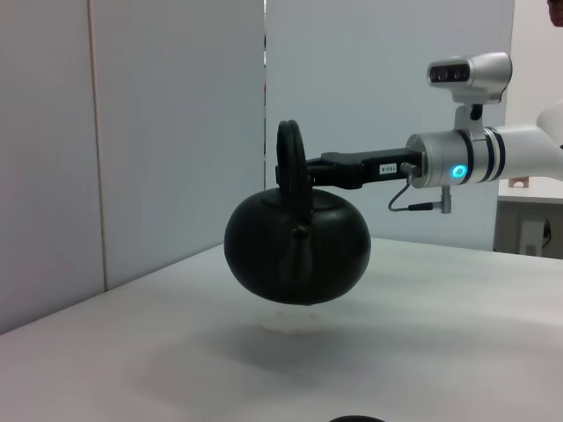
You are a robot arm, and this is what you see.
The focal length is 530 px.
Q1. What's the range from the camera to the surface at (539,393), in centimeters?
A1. Around 42.2cm.

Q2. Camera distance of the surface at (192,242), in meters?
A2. Around 0.811m.

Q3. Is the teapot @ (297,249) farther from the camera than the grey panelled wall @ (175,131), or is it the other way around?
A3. The grey panelled wall.

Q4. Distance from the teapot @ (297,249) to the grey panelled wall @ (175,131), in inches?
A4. Around 15.4in.

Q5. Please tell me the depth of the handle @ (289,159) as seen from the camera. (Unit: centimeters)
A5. Around 42.8cm.

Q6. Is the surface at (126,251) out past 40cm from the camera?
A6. Yes.

